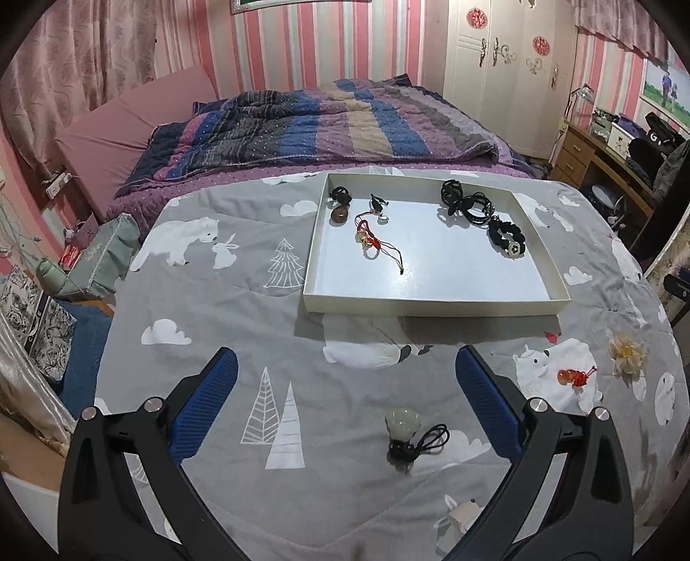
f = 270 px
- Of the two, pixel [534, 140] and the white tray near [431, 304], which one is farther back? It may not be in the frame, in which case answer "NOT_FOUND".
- pixel [534, 140]
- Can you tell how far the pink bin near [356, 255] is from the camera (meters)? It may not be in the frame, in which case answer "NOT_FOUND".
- NOT_FOUND
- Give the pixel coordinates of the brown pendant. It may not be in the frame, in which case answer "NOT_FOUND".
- [340, 215]
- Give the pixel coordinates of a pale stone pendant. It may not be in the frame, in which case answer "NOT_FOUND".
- [402, 423]
